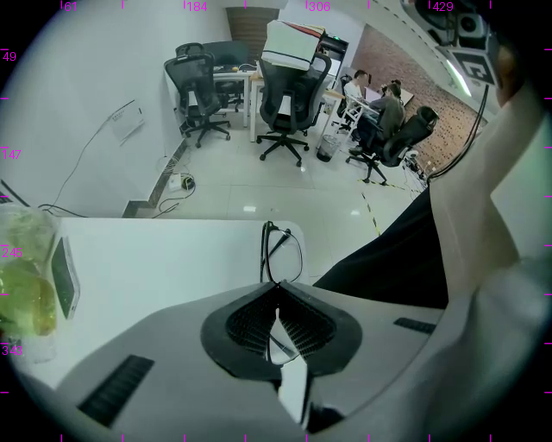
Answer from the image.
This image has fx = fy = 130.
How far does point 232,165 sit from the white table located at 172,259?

1.36 m

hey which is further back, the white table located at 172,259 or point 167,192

point 167,192

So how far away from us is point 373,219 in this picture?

1.20 m

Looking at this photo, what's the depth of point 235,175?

1.21 m

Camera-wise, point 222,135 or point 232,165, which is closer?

point 232,165

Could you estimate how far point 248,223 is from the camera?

0.15 m

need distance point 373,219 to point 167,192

2.11 m

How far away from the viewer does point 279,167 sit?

1.33 m

